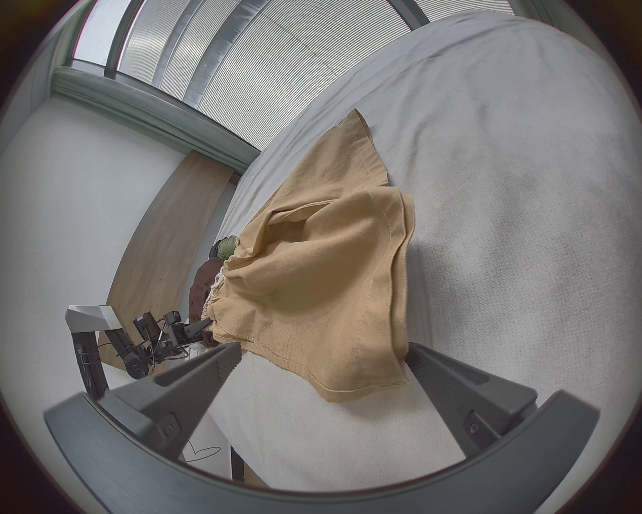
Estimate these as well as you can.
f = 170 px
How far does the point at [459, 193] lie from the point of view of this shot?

~4.8 inches

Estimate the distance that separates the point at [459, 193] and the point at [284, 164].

~20.3 inches

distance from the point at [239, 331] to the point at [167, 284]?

~32.0 inches

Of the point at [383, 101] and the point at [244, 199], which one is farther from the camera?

the point at [244, 199]

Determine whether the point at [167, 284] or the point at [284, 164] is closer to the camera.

the point at [284, 164]

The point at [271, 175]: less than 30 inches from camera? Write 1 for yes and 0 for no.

1

